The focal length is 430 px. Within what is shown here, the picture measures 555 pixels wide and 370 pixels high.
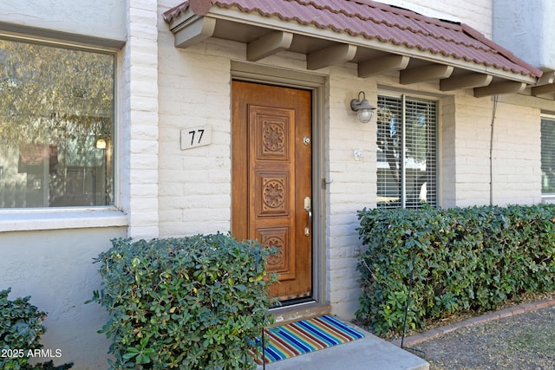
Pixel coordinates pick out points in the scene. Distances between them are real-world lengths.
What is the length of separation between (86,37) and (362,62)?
277 centimetres

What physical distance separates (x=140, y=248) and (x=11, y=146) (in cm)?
139

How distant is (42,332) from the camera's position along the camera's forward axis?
289 cm

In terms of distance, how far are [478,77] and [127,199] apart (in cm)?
403

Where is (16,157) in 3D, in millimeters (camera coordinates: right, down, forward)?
(-2049, -218, 3361)

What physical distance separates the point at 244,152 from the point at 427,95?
2.81 m

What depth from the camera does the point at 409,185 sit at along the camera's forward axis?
18.5 feet

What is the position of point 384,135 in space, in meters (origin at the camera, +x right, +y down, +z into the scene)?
(1.34, -0.62, 5.38)

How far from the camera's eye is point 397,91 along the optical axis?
5363 millimetres

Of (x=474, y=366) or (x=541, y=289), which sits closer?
(x=474, y=366)

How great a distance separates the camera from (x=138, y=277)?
2.70 metres

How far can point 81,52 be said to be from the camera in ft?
11.7

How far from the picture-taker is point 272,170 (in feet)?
14.7

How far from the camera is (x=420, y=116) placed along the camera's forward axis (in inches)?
226

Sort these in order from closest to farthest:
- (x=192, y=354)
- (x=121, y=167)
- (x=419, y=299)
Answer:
1. (x=192, y=354)
2. (x=121, y=167)
3. (x=419, y=299)

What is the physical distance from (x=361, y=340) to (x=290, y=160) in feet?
6.34

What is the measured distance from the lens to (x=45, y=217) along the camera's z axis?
10.8 ft

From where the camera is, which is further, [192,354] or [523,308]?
[523,308]

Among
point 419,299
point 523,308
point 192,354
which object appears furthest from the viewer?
point 523,308

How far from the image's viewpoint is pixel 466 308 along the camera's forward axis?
4711 mm

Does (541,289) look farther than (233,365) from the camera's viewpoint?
Yes

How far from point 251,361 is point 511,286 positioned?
3.59 m

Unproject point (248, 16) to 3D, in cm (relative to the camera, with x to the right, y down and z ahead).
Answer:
(-22, -130, 329)
